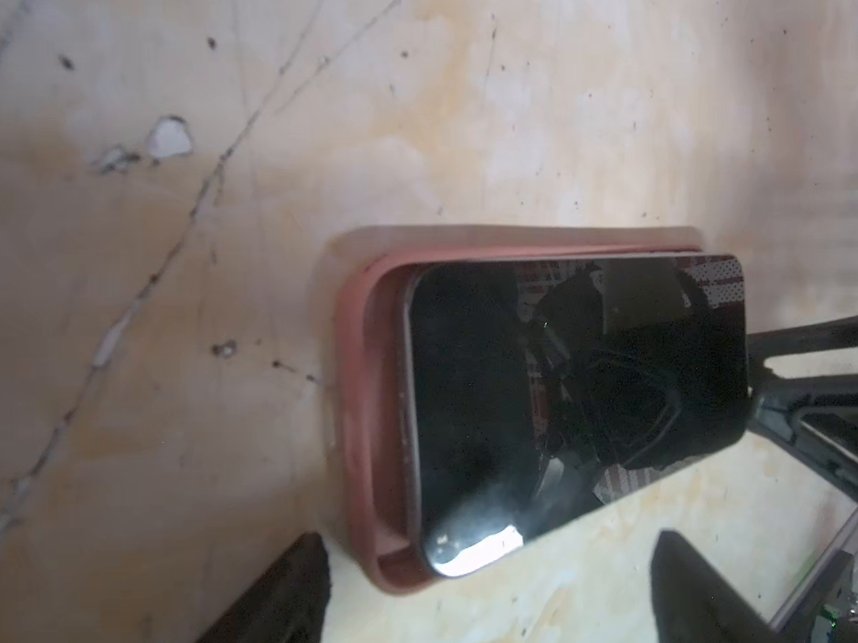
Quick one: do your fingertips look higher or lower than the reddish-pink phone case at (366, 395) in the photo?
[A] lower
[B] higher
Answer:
A
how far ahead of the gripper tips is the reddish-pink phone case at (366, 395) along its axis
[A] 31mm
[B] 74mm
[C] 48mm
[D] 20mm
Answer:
D
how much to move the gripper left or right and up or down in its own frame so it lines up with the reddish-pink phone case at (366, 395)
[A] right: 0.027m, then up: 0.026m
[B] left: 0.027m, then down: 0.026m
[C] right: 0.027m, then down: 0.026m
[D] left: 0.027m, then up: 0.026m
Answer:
D
